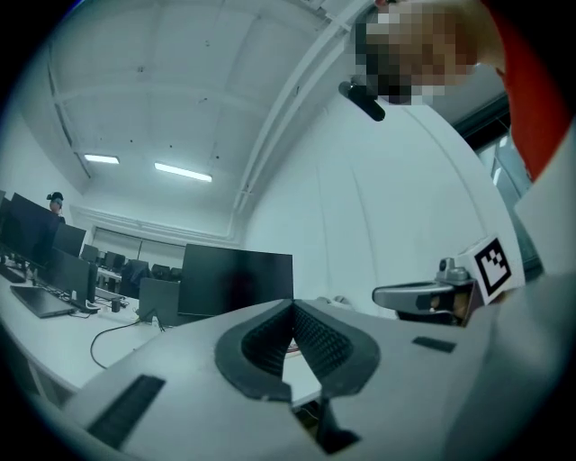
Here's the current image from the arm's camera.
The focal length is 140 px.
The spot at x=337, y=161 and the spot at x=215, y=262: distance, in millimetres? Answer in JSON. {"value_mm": 1059}
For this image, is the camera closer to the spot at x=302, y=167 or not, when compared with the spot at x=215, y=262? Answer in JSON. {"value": false}
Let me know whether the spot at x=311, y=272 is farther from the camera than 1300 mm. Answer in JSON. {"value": false}
